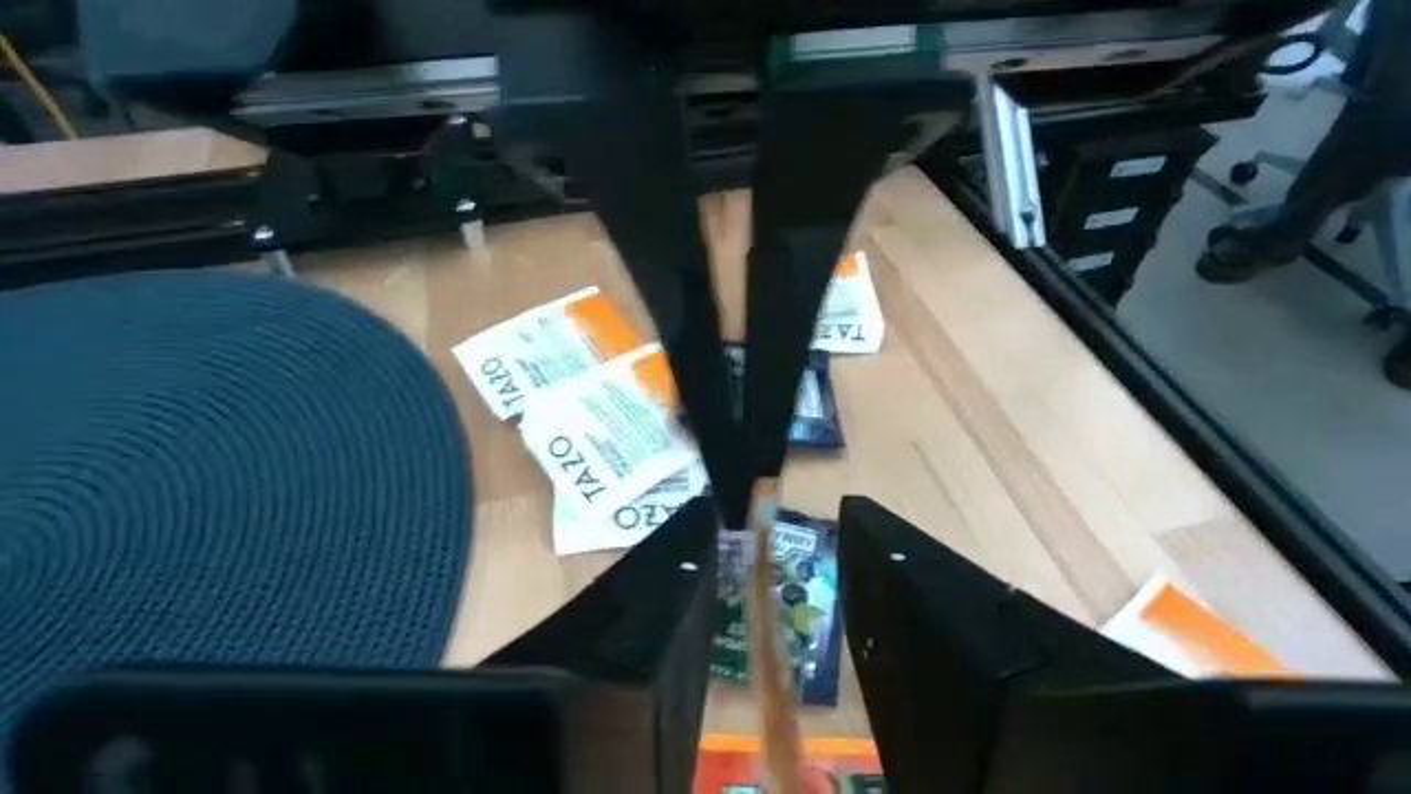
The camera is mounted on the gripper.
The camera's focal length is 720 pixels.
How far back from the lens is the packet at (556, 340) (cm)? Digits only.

35.6

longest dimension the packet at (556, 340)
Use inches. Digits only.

3.3

